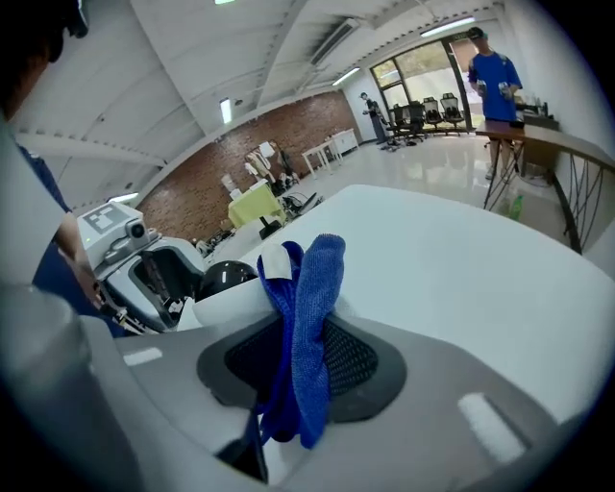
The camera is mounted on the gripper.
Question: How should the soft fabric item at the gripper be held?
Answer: Pinch it gently but firmly.

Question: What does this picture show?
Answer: A fisheye view of a bright room with a brick wall, where a folded blue cloth is at a gripper beside a white table, with robotic equipment and people around.

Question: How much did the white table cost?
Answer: The photo can't show what the table cost.

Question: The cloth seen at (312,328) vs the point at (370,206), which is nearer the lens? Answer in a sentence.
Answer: The cloth seen at (312,328) is closer to the camera.

